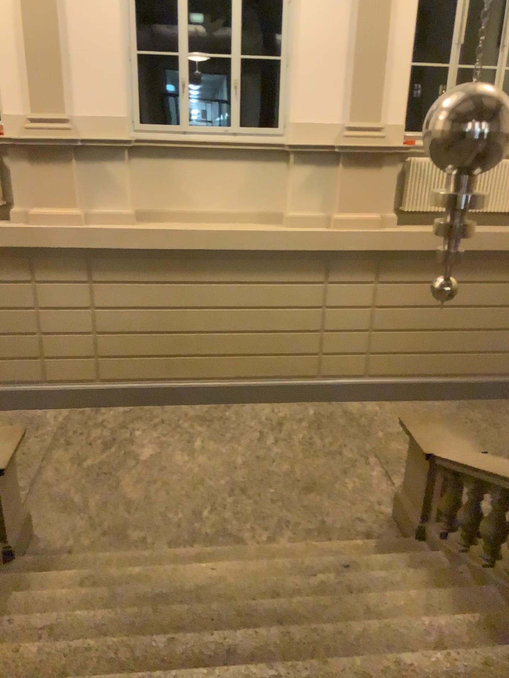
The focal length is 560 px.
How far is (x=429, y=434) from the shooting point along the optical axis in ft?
14.3

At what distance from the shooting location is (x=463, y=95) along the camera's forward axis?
140 inches

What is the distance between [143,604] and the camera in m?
3.27

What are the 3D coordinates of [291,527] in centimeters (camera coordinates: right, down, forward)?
(32, 164, 469)

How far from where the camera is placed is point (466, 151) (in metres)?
3.64

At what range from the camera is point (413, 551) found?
4.12m

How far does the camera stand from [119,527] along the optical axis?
470 cm

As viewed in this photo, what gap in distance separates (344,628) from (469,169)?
2.95 meters

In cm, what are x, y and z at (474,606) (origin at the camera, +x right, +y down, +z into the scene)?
(126, 157, 319)

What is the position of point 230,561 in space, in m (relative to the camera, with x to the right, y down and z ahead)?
(-0.16, 1.62, 3.94)

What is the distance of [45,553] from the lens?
13.5 ft

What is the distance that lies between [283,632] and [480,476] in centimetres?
168

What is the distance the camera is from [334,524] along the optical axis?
4762mm

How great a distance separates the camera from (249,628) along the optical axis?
296cm
